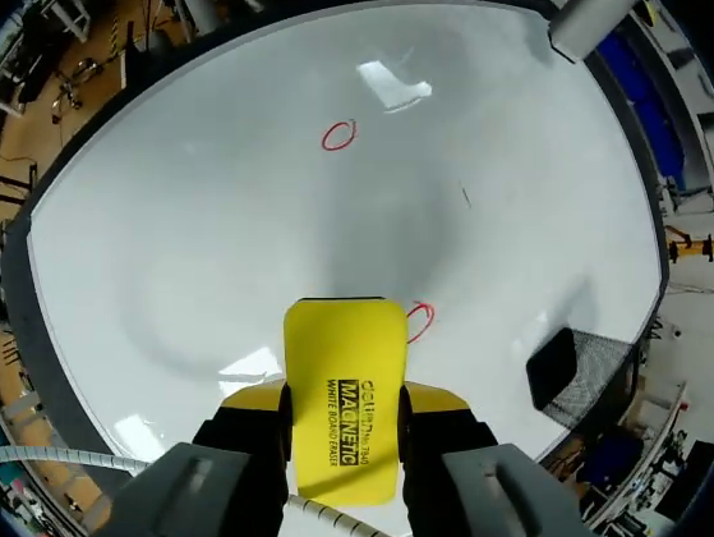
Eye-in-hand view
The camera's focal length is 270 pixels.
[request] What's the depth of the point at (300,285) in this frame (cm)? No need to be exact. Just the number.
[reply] 18
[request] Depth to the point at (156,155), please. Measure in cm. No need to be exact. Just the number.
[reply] 16
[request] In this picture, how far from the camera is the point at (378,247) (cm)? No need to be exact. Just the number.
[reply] 19
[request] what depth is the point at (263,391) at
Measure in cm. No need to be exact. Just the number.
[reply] 8
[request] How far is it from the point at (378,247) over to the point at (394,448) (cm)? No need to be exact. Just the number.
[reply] 13
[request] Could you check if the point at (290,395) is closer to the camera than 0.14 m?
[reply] Yes.
